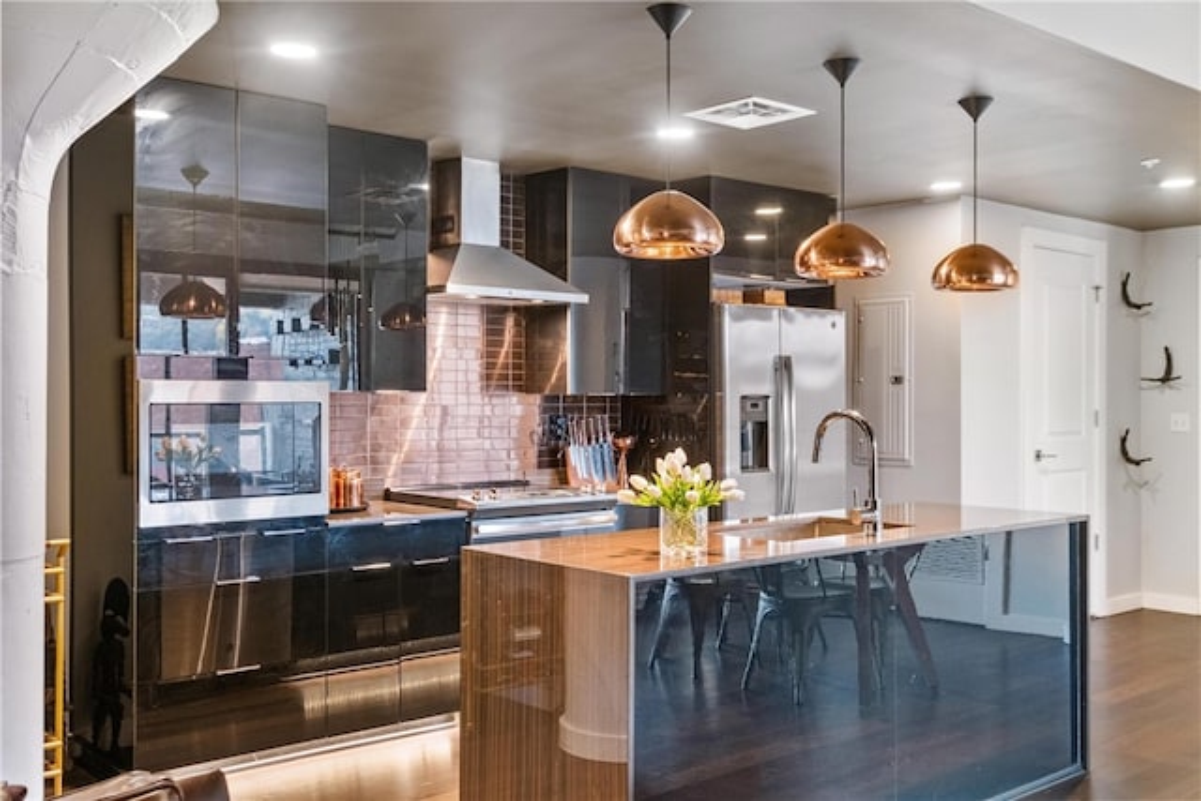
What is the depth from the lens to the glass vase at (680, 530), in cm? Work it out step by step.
Opposite edges: (682, 509), (682, 559)
Physical size across the view ≈ 14.7 cm
Apparent size = 559 - 509 = 50 px
Focal length ≈ 1200 px
Depth = focal length × physical size / apparent size = 1200 × 14.7 / 50 = 352.8 cm
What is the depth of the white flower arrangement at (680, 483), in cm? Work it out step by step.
Opposite edges: (617, 492), (744, 492)
Physical size across the view ≈ 37.0 cm
Apparent size = 744 - 617 = 127 px
Depth = focal length × physical size / apparent size = 1200 × 37.0 / 127 = 349.6 cm
